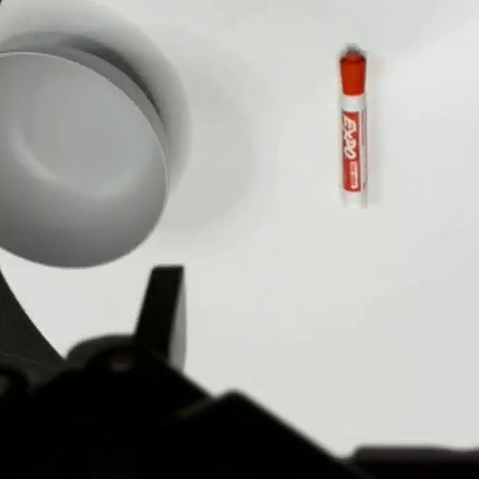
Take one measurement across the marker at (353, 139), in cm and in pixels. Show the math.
Actual span ≈ 12.3 cm
Opposite edges: (352, 46), (354, 207)
Span in the image = √((354 − 352)² + (207 − 46)²) = 161 px
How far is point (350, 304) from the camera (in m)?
0.60
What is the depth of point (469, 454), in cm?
9.7
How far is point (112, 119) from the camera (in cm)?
52.2
